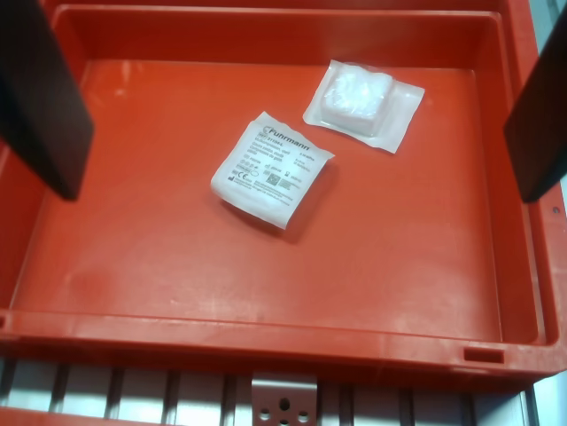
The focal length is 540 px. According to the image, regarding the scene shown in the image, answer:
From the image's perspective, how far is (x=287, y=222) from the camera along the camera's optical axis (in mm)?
396

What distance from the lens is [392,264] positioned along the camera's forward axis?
406mm

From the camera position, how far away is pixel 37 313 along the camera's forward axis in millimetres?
322

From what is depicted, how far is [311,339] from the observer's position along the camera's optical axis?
30.6 cm

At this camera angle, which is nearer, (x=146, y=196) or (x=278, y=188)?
(x=278, y=188)

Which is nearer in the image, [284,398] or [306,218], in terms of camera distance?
[284,398]

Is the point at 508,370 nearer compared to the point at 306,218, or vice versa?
the point at 508,370

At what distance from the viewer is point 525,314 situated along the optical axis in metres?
0.339

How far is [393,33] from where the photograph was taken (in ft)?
1.505

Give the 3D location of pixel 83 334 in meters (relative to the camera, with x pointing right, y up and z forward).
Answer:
(-0.115, -0.073, 0.313)

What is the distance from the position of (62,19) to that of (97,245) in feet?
0.654

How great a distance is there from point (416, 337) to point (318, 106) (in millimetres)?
235

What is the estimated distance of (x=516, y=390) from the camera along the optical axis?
13.89 inches

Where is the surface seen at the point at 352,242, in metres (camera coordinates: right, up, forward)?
(0.052, -0.027, 0.415)

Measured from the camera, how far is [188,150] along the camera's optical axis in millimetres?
460

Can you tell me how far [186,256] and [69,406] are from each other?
128mm
